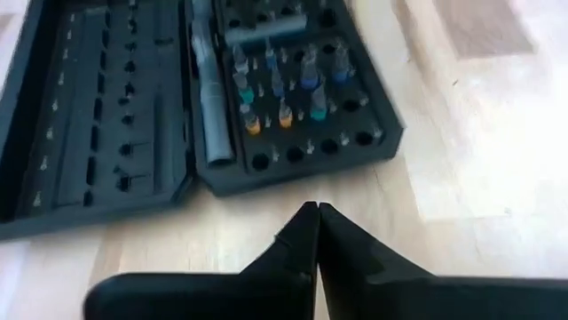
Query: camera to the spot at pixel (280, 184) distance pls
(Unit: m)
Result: ~0.127m
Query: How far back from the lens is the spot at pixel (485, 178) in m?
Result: ~0.133m
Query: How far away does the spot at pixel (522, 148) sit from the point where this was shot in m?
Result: ~0.138m
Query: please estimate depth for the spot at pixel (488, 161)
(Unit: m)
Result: ~0.136m
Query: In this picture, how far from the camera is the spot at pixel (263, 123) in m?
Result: ~0.136m
